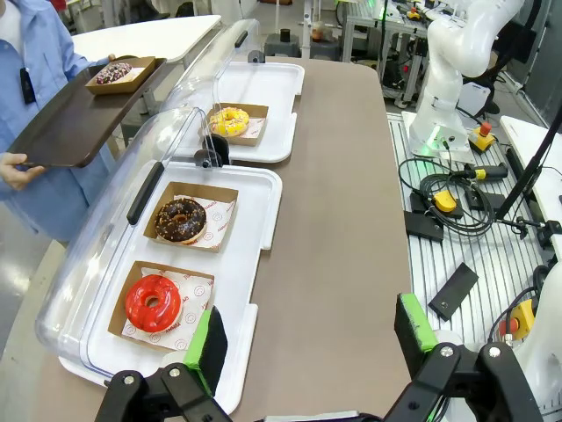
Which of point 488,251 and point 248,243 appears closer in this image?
point 248,243

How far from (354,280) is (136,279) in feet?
1.173

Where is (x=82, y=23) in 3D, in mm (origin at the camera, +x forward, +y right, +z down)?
(2695, -2295, -2230)

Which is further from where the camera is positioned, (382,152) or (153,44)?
(153,44)

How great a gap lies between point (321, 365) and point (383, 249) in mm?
233

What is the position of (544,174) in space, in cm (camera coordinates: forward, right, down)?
(80.0, 89.3, -13.8)

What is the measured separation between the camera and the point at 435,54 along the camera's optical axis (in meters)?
0.768

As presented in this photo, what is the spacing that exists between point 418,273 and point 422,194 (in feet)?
0.744

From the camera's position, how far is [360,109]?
2.656ft

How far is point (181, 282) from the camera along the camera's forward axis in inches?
19.22

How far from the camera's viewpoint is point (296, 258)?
53.2 centimetres

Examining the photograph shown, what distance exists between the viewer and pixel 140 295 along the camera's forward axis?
43.8 cm

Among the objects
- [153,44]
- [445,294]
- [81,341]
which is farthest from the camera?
[153,44]

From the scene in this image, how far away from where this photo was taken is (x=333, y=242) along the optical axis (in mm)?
552

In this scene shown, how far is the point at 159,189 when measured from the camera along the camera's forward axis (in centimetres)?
60.7

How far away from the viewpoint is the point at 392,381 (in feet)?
1.322

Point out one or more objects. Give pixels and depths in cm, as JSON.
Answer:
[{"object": "red donut", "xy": [154, 303], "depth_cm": 44.8}, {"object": "table", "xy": [333, 220], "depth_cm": 58.3}]

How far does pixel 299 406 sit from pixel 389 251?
30.5 cm
